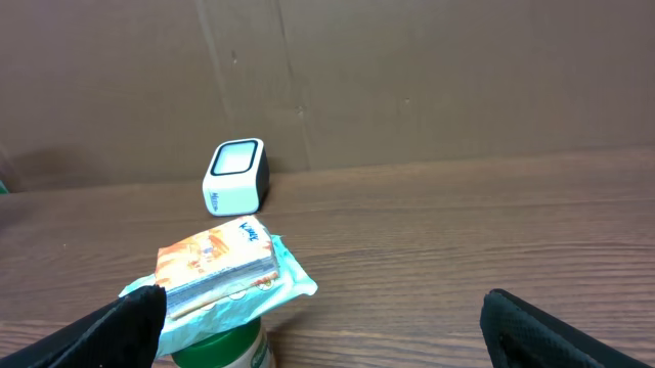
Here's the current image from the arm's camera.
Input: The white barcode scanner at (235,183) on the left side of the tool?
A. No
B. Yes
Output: B
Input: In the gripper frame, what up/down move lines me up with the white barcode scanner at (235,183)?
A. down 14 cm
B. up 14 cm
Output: A
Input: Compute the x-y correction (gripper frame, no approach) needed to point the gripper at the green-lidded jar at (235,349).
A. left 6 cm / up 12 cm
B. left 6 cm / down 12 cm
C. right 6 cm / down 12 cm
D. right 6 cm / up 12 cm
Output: B
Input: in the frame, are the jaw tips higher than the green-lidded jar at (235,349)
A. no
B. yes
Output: B
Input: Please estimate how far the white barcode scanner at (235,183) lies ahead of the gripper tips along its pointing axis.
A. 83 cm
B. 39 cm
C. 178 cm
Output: B
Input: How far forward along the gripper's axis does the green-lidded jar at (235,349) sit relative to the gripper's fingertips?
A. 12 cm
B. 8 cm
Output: B
